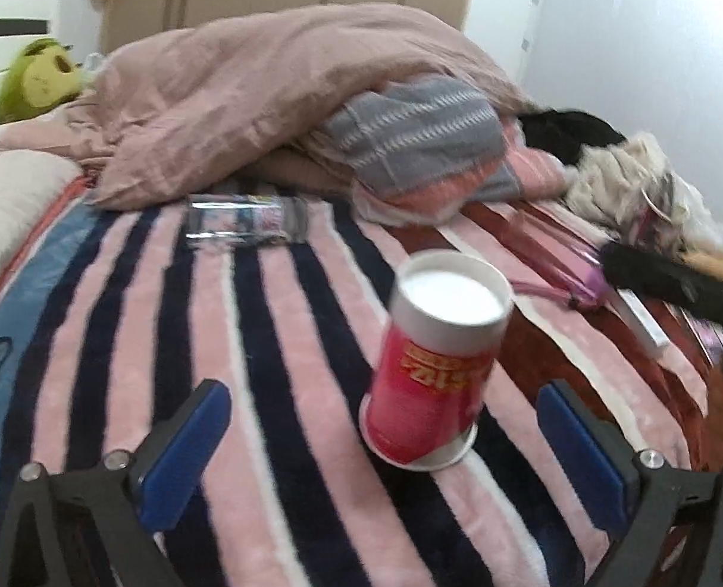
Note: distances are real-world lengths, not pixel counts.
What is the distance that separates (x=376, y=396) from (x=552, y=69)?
305.6 centimetres

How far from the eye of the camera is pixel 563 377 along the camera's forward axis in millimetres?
283

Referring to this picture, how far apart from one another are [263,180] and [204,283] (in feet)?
1.046

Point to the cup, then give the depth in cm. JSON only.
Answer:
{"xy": [437, 366], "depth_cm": 16.3}

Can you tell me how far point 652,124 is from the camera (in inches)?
59.03

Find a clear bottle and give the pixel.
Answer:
(246,223)

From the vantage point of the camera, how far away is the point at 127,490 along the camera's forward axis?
0.196ft

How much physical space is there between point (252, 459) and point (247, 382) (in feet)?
0.207

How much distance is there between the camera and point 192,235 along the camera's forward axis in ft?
1.229

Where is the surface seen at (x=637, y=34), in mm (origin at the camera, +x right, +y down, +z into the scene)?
(1732, -1633, 1360)

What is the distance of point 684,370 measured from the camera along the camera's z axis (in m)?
0.307

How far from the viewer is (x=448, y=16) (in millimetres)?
1716

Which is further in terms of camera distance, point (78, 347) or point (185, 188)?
point (185, 188)

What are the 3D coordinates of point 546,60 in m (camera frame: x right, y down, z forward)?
(1.464, -1.866, 2.212)

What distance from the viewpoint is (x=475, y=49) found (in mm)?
692

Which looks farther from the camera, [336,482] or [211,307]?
[211,307]

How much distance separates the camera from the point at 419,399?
17.9 cm

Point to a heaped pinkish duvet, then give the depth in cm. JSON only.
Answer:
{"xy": [278, 87], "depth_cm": 47.2}

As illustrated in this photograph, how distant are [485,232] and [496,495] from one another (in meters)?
0.395

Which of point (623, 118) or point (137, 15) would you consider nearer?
point (137, 15)
